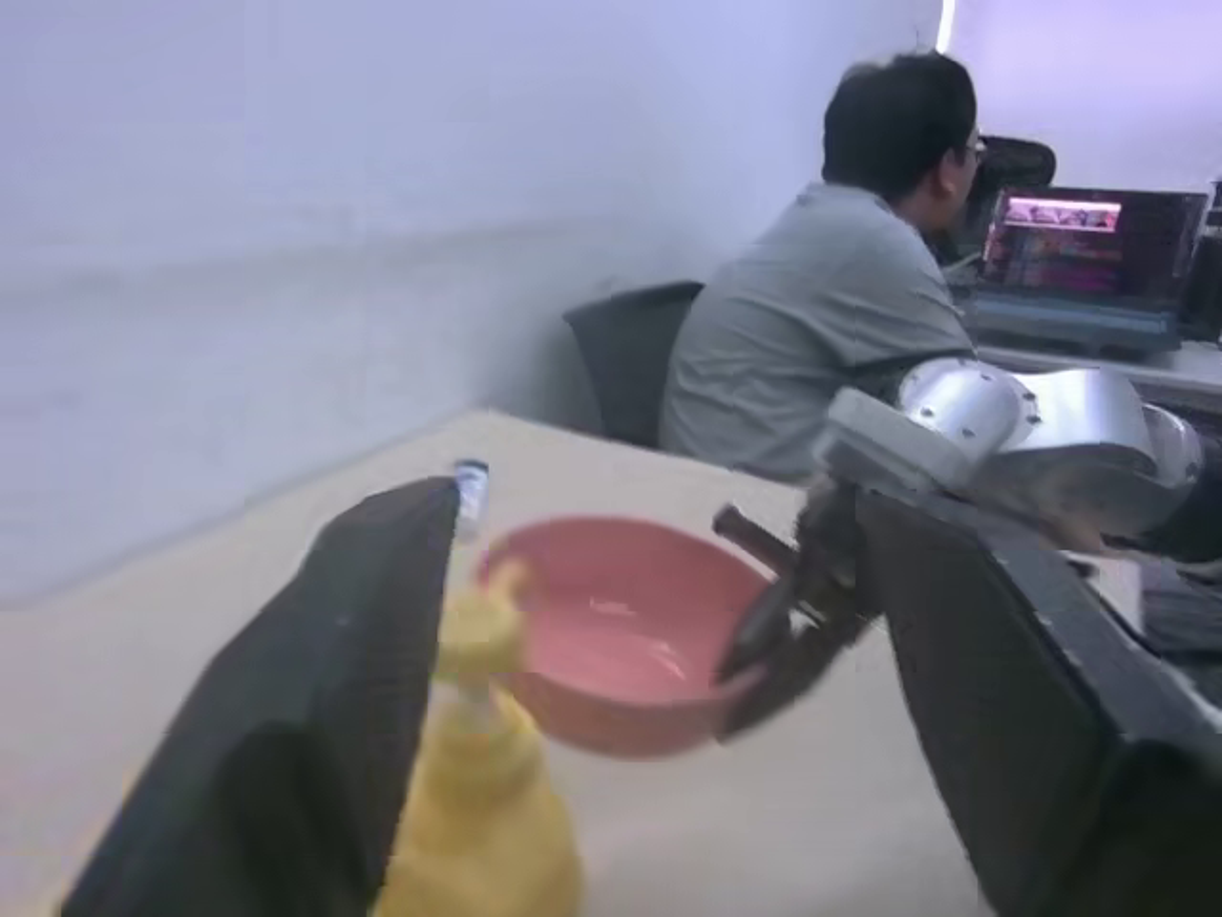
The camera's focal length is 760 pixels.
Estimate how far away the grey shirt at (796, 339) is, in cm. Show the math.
Real span ≈ 44.9 cm
Edge pixels: (663, 444), (922, 242)
Span in pixels = √((922 - 663)² + (444 - 242)²) = 328 px
Distance from the camera = focal length × real span / span in pixels = 760 × 44.9 / 328 = 104.0 cm
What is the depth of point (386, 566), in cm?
7.4
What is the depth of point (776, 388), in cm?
103.0
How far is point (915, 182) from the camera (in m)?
1.020
